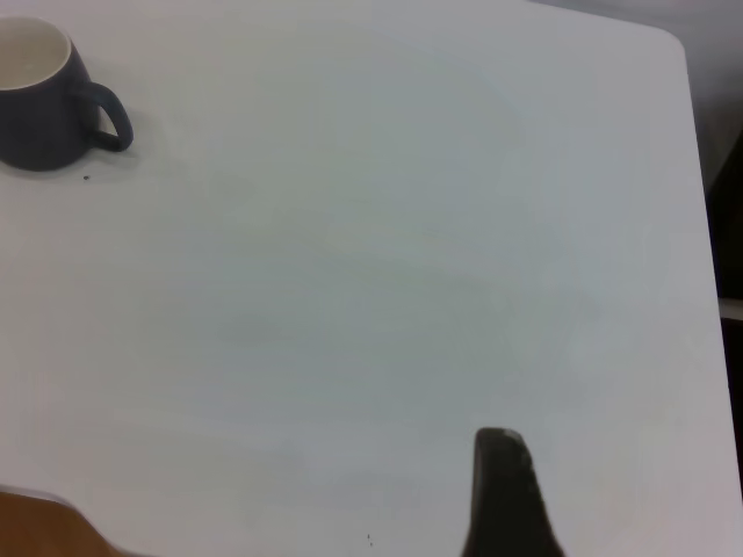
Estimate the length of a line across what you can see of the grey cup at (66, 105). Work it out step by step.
Actual size ≈ 10.0 cm
Opposite edges: (66, 35), (66, 166)
Apparent size = 166 − 35 = 131 px
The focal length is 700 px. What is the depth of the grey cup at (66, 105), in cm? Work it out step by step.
Distance = focal length × actual size / apparent size = 700 × 10.0 / 131 = 53.4 cm
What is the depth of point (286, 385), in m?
0.496
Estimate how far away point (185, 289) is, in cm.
52.7
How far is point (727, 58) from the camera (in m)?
0.787
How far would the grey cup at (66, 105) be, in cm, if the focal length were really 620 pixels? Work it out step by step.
Distance = focal length × actual size / apparent size = 620 × 10.0 / 131 = 47.3 cm
